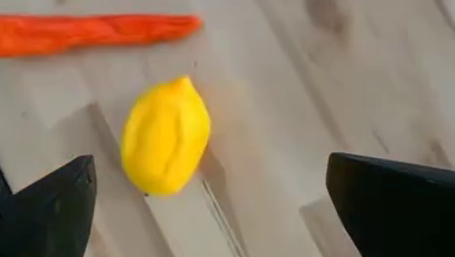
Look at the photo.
Input: Suppose an object were set at the exact midpoint of the yellow toy lemon and the long red-orange toy chili at x=86, y=31. Would it show up right of the yellow toy lemon in the image?
1. no
2. yes
Output: 1
Input: Sweeping your eyes across this photo in one direction, from which side, left or right, should you start so that the yellow toy lemon is seen before the long red-orange toy chili at x=86, y=31?
1. left
2. right
Output: 2
